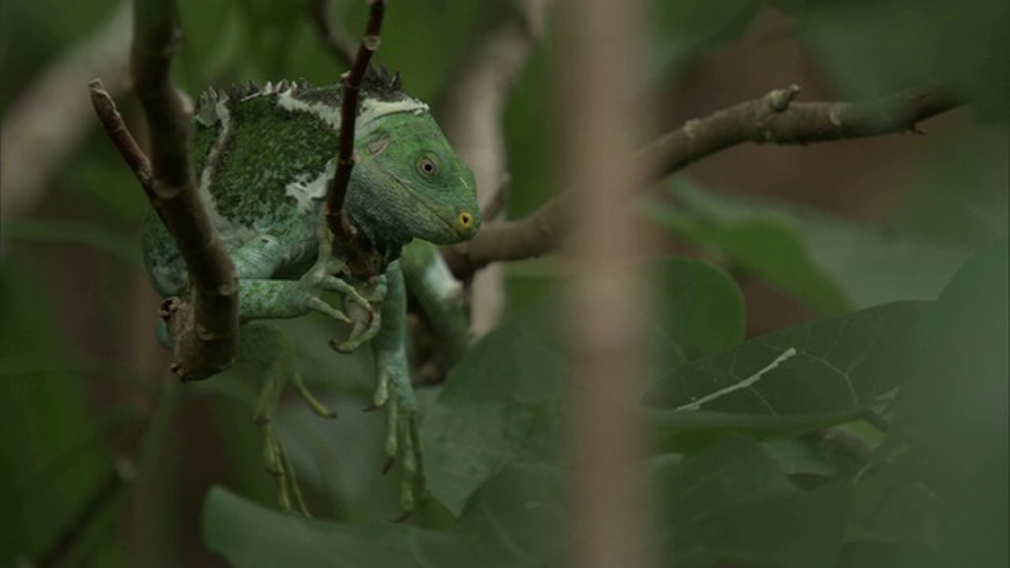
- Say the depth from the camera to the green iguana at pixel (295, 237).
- 0.681 m.
